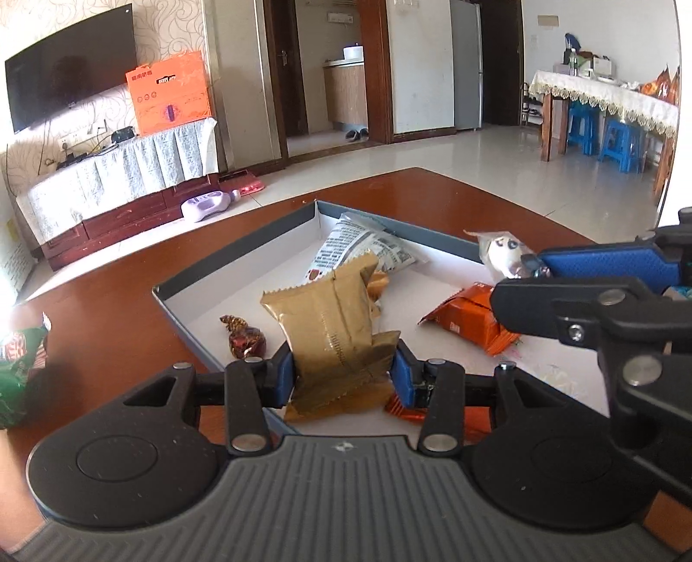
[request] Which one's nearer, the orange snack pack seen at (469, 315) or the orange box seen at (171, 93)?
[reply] orange snack pack
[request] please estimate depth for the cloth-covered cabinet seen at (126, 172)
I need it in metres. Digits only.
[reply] 1.331
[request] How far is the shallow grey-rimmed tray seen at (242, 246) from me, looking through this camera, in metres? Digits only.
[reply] 0.250
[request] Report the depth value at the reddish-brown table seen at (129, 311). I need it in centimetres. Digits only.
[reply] 24.5
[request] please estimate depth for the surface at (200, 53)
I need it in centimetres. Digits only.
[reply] 120.1
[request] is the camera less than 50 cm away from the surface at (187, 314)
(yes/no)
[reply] Yes.
